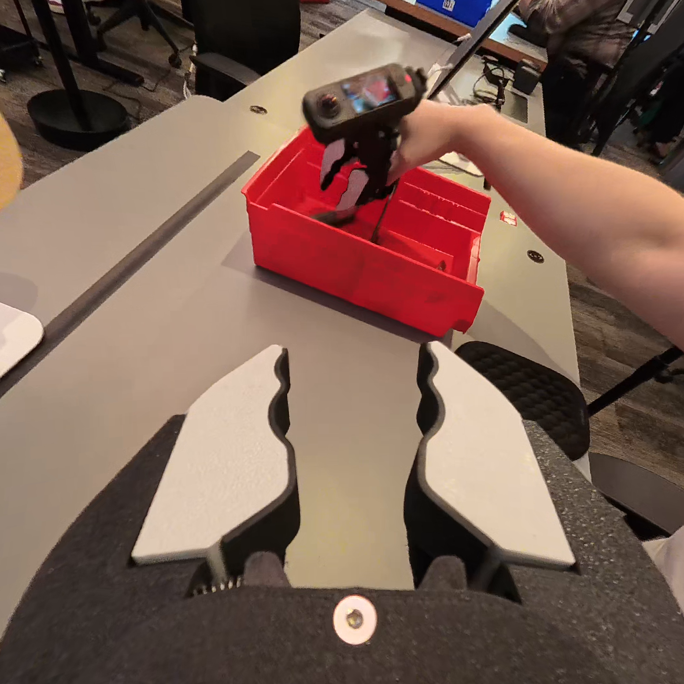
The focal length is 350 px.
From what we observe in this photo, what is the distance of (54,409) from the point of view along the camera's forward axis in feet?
1.042

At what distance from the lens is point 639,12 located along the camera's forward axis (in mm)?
1257

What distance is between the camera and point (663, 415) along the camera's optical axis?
146.8cm

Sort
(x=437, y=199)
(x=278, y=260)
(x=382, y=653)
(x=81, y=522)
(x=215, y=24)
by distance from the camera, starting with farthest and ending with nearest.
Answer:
(x=215, y=24)
(x=437, y=199)
(x=278, y=260)
(x=81, y=522)
(x=382, y=653)

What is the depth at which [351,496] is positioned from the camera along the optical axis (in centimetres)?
32.2

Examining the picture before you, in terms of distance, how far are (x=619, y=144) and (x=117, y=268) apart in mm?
4822

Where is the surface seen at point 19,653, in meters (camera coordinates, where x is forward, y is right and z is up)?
(0.048, -0.044, -0.043)

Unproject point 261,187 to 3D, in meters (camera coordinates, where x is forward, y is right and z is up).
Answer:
(0.433, -0.091, 0.175)

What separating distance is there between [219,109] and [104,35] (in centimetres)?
246.2

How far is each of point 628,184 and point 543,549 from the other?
0.388 metres

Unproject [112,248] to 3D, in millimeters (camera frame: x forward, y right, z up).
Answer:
(443, -268, 106)

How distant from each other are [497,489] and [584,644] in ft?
0.088

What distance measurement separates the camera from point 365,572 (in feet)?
0.932

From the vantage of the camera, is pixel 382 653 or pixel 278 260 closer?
pixel 382 653

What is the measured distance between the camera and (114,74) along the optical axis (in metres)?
2.086

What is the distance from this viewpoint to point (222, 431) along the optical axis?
8.6cm

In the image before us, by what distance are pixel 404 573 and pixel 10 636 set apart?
0.306 metres

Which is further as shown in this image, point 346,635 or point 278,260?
point 278,260

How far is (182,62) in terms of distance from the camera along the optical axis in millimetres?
2378

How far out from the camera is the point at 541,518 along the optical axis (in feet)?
0.206

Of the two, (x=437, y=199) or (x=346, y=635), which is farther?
(x=437, y=199)

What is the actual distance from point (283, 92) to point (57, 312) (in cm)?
76.6

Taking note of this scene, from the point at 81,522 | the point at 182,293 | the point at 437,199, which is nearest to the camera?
the point at 81,522
